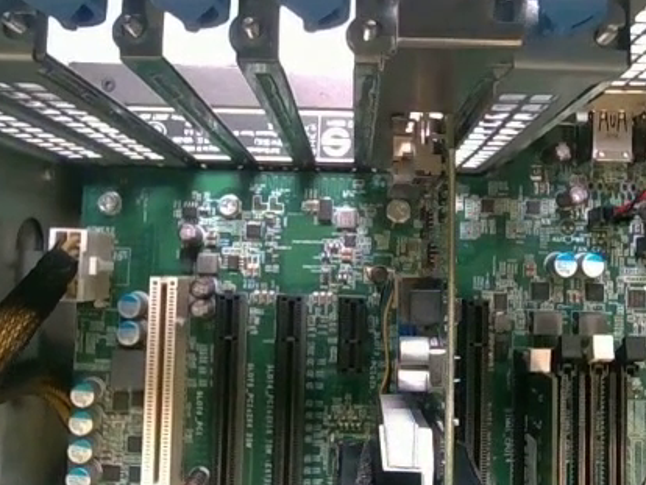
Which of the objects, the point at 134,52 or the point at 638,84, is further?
the point at 638,84

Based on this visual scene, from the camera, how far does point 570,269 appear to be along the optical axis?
0.201 m

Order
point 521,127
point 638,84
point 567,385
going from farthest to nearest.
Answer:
point 567,385 > point 638,84 > point 521,127

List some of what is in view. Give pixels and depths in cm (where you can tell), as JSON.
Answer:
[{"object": "silver metal end bracket", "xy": [417, 84], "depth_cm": 11.8}, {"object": "large green motherboard", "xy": [323, 320], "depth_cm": 21.3}, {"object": "thin green circuit-board gpu card", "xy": [450, 364]}]

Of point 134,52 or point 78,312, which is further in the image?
point 78,312

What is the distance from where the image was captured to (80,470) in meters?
0.205

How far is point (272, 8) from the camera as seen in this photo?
10.5 cm

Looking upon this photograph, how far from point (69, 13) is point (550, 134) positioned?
15.4cm

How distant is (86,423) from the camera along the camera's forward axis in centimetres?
20.6

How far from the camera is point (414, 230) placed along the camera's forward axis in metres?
0.213

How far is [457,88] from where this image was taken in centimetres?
11.9

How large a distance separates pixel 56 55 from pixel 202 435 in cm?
14.1

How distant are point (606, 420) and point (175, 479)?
0.144 m

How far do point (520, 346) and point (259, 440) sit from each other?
0.094m

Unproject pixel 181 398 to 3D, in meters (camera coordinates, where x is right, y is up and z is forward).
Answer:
(-0.047, -0.052, 0.209)

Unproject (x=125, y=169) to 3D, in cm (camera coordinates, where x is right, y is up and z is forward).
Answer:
(-6.9, 2.6, 22.0)

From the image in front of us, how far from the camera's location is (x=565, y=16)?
0.095m

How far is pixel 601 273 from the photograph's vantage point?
208 mm
